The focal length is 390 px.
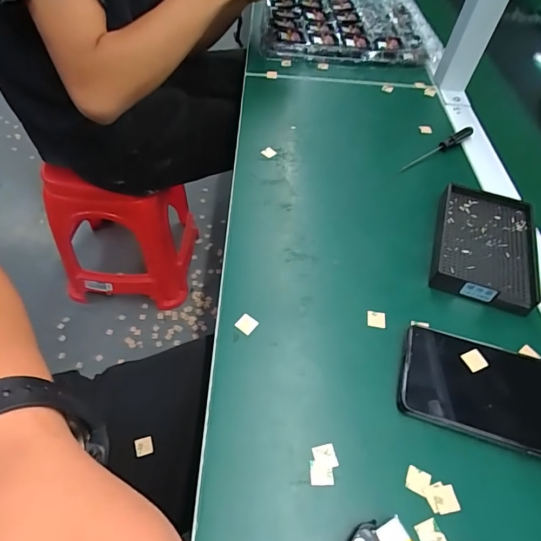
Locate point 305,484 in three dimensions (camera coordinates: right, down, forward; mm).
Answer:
(24, 147, 274)

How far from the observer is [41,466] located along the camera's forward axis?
151mm

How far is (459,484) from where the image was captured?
0.917 ft

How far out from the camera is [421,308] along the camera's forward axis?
373mm

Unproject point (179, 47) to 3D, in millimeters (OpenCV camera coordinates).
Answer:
(-123, -303, 529)

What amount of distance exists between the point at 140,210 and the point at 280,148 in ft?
1.679

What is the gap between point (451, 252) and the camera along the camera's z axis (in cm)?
39.2

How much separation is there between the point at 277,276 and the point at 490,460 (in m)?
0.219

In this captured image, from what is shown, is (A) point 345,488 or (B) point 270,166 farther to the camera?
(B) point 270,166

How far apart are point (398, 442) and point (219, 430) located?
0.132 meters

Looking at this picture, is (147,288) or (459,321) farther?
(147,288)

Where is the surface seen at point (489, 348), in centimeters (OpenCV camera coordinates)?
(18.2, 6.5, 33.2)

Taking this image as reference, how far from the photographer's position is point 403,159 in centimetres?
49.5

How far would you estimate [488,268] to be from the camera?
0.382 m

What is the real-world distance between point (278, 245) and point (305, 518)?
0.765 feet

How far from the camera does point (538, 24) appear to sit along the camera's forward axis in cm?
129.7

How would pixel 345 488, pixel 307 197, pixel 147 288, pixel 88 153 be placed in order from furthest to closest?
pixel 147 288 → pixel 88 153 → pixel 307 197 → pixel 345 488

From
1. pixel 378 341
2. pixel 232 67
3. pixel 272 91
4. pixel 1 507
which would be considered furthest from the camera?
pixel 232 67

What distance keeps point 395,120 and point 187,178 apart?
1.615 feet

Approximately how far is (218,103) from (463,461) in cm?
77.0

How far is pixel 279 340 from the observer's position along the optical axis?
336 mm

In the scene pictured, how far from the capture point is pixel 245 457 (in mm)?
283
